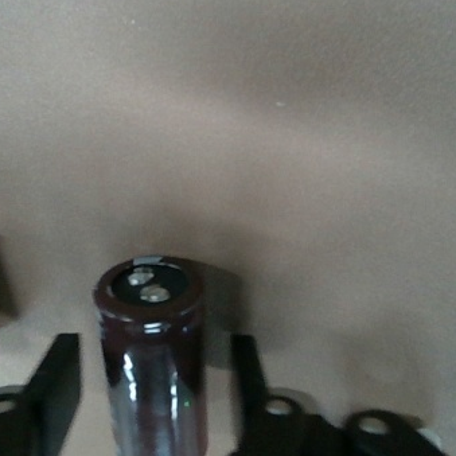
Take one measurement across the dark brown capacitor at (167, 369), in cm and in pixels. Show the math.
Real span ≈ 2.7 cm
Edge pixels: (105, 371), (205, 368)
Apparent span = √((205 - 105)² + (371 - 368)²) = 100 px
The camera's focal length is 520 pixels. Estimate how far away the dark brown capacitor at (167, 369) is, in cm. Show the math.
Depth = focal length · real span / apparent span = 520 · 2.7 / 100 = 14.0 cm
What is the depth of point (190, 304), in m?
0.133
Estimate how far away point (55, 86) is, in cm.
14.0
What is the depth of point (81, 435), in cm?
19.6
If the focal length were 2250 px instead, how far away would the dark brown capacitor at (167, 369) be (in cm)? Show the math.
Depth = focal length · real span / apparent span = 2250 · 2.7 / 100 = 60.8 cm
